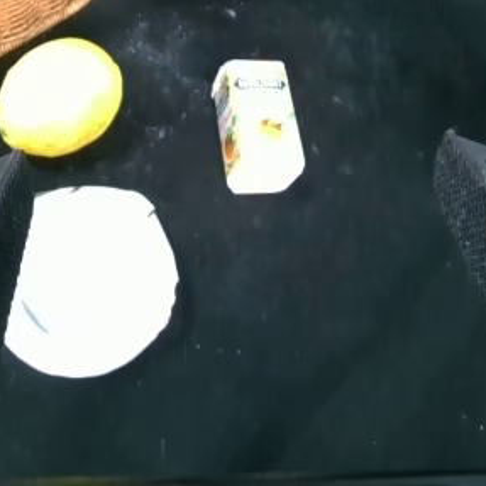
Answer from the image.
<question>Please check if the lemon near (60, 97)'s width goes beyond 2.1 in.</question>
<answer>Yes.</answer>
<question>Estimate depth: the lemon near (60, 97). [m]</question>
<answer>Around 0.314 m.</answer>
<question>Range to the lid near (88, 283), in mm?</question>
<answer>The depth is 301 mm.</answer>
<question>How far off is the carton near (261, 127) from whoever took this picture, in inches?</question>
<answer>Its depth is about 13.5 in.</answer>
